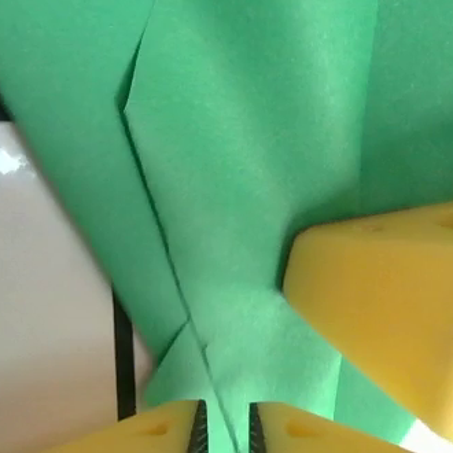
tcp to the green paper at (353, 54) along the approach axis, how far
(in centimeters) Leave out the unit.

2.9

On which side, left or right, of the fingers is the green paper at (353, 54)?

right

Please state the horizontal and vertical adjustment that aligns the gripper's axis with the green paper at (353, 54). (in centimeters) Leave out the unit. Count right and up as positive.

2.1, 5.8

